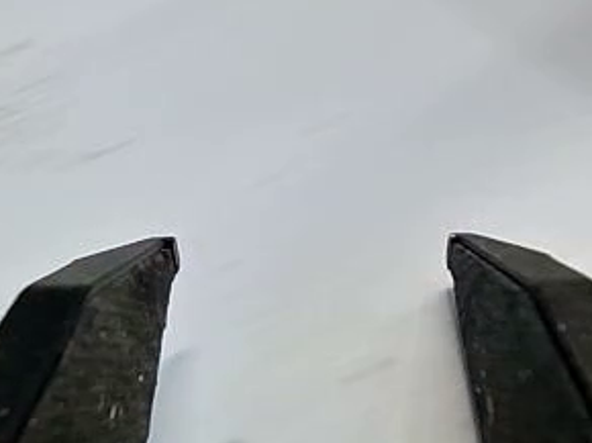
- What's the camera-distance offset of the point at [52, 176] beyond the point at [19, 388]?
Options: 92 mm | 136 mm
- 92 mm
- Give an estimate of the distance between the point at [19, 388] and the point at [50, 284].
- 17 mm
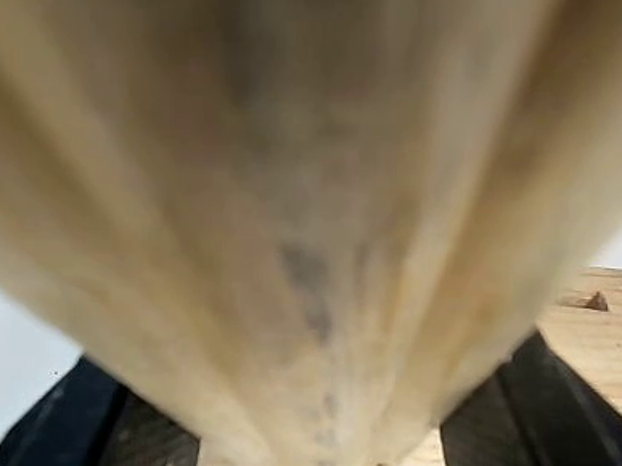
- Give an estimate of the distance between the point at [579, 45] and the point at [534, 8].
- 6 mm
